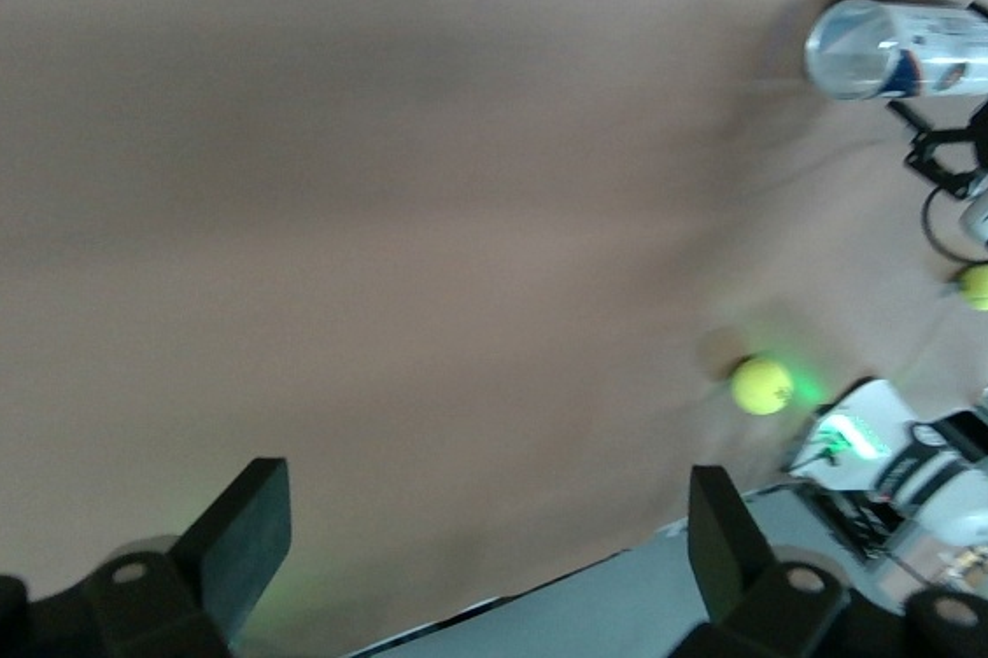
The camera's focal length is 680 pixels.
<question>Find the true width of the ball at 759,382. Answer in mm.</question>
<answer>74 millimeters.</answer>
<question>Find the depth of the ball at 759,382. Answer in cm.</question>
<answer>81.0 centimeters.</answer>
